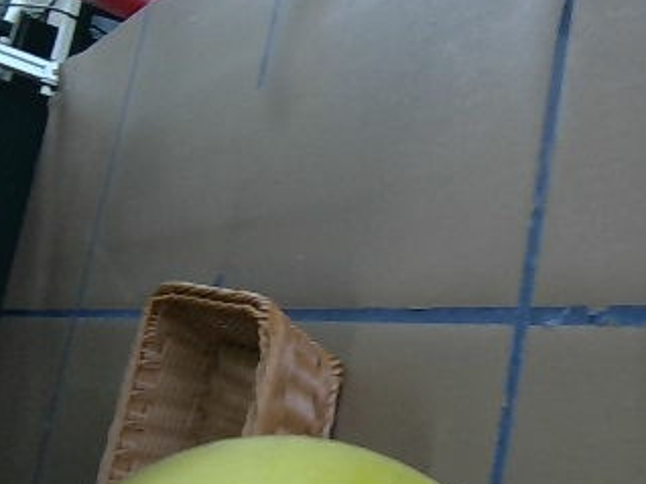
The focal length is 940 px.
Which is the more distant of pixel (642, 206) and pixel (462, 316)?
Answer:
Pixel (462, 316)
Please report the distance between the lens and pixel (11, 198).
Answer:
154.2 centimetres
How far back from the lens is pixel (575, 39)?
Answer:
49.8 centimetres
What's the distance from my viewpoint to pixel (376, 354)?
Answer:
58.4 centimetres
